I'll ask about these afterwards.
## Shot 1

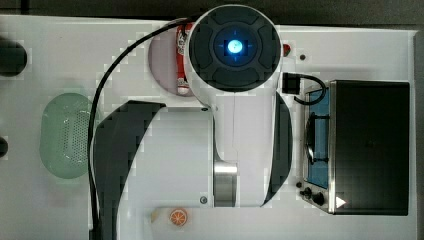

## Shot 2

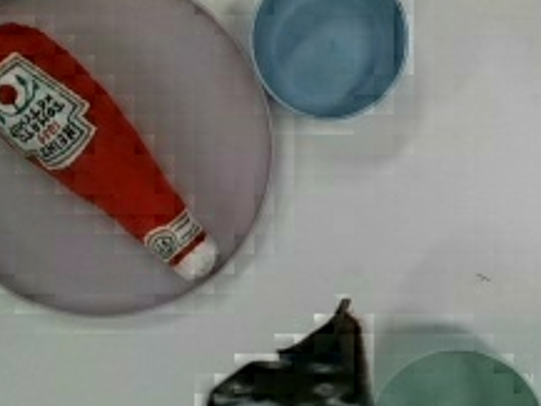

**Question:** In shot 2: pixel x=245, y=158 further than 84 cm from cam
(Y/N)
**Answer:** N

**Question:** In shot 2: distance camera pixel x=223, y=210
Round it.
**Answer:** roughly 51 cm

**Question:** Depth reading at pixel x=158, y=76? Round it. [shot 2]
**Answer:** roughly 51 cm

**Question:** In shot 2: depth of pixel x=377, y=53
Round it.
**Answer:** roughly 50 cm

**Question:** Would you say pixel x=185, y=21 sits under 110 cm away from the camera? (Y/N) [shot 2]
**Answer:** Y

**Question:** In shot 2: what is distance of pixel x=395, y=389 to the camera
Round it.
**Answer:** roughly 51 cm

